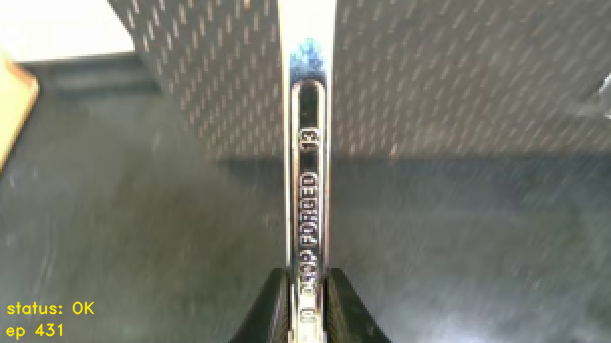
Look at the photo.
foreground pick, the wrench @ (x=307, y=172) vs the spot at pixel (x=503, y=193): The wrench @ (x=307, y=172).
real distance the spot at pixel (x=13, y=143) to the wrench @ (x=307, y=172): 0.677 metres.
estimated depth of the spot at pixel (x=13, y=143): 0.532 metres.
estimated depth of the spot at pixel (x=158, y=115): 0.506 metres.
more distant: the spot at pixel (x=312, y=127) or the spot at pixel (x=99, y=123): The spot at pixel (x=99, y=123).
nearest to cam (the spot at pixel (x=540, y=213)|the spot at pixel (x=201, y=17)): The spot at pixel (x=201, y=17).
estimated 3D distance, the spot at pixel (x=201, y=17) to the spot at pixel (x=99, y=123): 0.356 metres.
